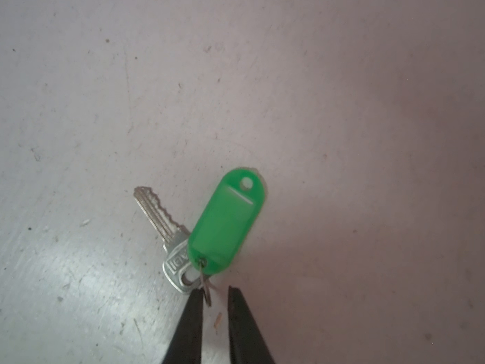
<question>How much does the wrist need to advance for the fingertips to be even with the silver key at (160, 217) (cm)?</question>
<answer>3 centimetres along the approach axis.</answer>
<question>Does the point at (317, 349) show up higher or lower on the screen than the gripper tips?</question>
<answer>The point at (317, 349) is lower in the photo.</answer>
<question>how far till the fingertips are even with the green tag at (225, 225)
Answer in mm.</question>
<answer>Looks like 22 millimetres.</answer>
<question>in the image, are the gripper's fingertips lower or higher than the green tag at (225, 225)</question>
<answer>In the image, the gripper's fingertips appear lower than the green tag at (225, 225).</answer>
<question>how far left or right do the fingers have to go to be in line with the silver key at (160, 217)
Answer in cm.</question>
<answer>For the silver key at (160, 217): 3 centimetres to the left.</answer>
